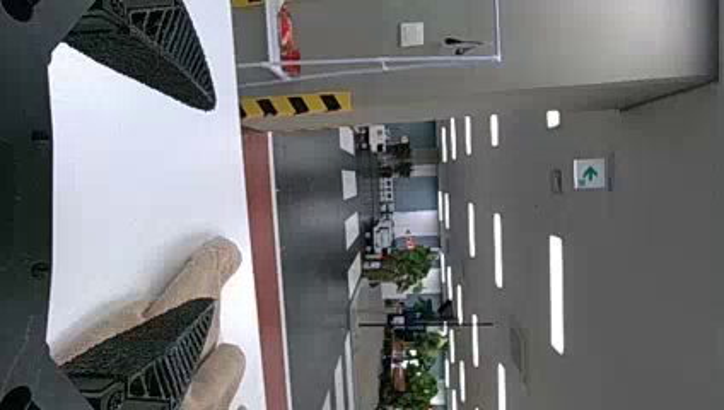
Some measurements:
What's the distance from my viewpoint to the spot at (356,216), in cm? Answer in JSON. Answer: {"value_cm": 829.6}
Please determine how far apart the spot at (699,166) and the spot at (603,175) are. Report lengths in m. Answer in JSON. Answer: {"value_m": 0.820}
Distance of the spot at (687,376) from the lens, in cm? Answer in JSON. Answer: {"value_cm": 219.8}
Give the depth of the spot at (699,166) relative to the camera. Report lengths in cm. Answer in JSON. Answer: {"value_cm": 202.7}
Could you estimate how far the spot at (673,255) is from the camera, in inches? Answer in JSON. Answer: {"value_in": 88.9}
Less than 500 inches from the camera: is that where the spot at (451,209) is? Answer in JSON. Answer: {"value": true}
